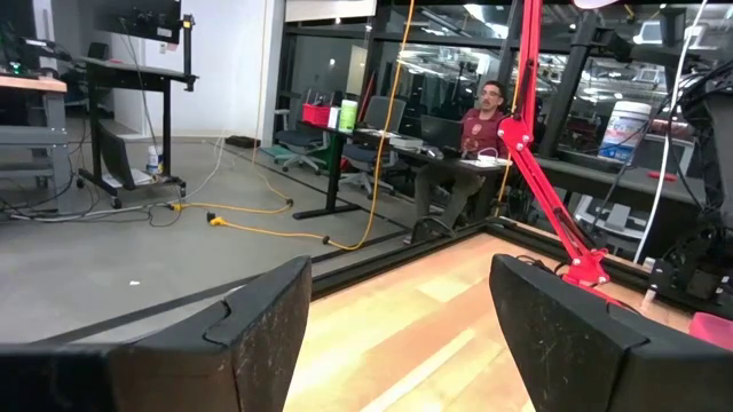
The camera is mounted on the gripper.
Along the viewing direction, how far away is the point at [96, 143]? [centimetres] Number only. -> 251.4
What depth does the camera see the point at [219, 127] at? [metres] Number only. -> 4.357
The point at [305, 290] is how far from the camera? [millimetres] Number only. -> 98
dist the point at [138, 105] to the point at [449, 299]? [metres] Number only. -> 3.879
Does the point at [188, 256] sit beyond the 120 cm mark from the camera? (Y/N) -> Y
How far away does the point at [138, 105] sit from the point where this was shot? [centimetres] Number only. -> 344.2
